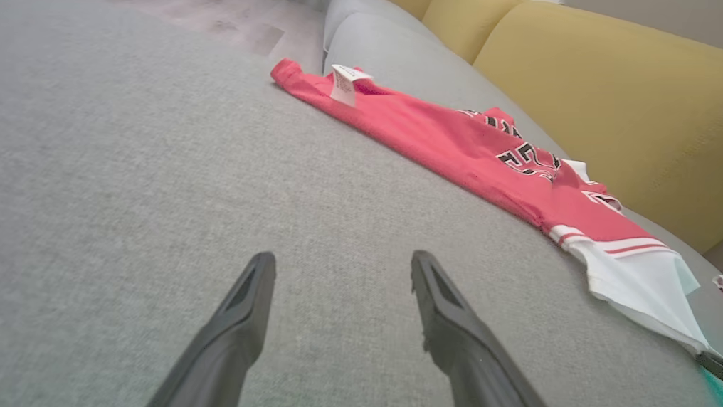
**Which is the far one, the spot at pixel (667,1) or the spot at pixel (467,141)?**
spot at pixel (667,1)

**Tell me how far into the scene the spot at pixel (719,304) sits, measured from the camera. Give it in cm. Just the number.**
37.6

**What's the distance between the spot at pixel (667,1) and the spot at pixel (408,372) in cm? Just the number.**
159.4

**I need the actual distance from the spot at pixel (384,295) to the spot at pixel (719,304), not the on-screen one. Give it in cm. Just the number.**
43.2

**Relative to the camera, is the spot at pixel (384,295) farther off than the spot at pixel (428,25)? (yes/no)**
No.

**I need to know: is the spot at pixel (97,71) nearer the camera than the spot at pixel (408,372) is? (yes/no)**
No.

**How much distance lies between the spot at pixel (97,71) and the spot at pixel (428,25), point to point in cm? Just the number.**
254.5

